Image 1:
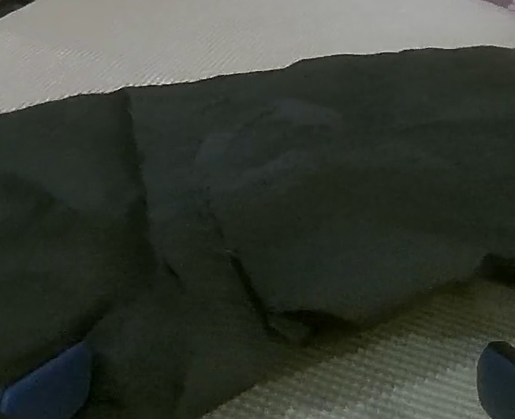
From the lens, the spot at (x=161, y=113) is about 234 mm away.
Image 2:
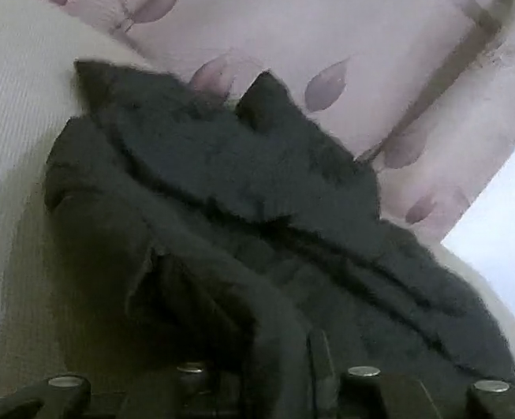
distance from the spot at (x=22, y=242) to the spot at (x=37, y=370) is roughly 89 mm
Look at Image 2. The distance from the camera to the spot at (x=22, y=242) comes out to 317 mm.
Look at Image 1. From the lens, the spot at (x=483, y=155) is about 213 mm away.
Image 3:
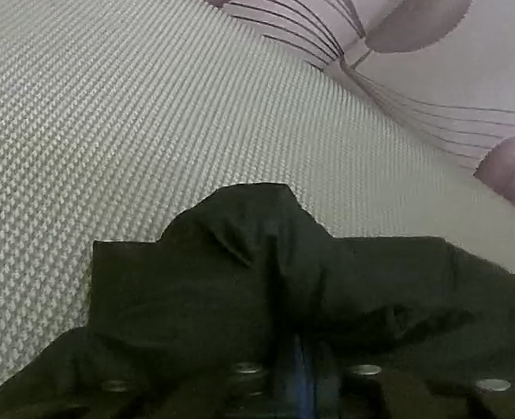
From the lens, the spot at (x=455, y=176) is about 346 mm away.
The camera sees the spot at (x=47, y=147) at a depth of 187 mm.
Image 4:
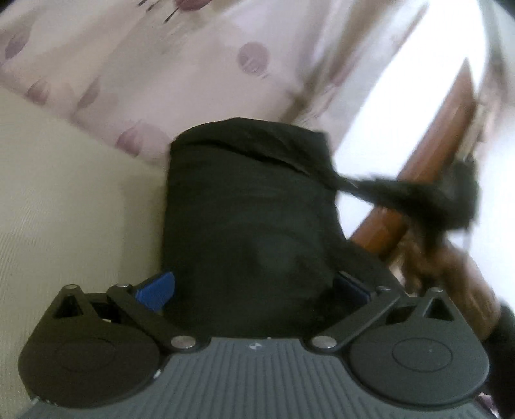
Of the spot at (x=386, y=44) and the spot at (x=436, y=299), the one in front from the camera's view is the spot at (x=436, y=299).
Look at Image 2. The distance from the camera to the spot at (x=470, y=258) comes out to 1084 mm.
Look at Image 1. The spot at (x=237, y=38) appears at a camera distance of 327 mm.
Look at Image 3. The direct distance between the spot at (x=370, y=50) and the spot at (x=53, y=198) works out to 213 mm.
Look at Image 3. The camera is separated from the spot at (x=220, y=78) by 277 mm.
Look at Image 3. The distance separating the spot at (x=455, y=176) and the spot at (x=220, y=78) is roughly 162 mm.
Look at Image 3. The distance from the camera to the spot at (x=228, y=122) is 255 mm.
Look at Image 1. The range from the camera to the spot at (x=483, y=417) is 165 mm.
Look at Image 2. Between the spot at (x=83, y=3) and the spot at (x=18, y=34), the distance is 174 mm.
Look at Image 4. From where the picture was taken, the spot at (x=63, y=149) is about 248 mm away.
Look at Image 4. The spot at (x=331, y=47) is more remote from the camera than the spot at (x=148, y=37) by 167 mm.
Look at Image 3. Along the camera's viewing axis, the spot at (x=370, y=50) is 320 mm out.
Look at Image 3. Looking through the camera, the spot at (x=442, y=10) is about 292 mm away.
